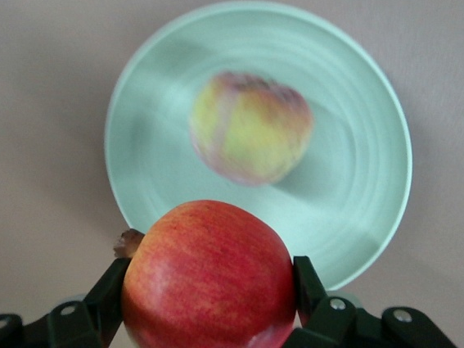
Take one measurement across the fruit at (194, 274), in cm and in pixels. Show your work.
Real size: about 6.8 cm
Opposite edges: (126, 274), (291, 274)
Apparent size = 291 - 126 = 165 px
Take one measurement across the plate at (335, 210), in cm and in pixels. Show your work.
Real size: about 21.9 cm
Opposite edges: (115, 87), (410, 179)
Apparent size = sqrt((410 - 115)^2 + (179 - 87)^2) = 309 px
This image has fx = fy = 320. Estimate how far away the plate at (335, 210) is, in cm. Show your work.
Depth = focal length * real size / apparent size = 320 * 21.9 / 309 = 22.7 cm
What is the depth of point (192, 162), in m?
0.262
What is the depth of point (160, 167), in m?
0.270
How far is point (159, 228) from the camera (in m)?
0.134
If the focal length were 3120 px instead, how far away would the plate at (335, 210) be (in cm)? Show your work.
Depth = focal length * real size / apparent size = 3120 * 21.9 / 309 = 221.1 cm
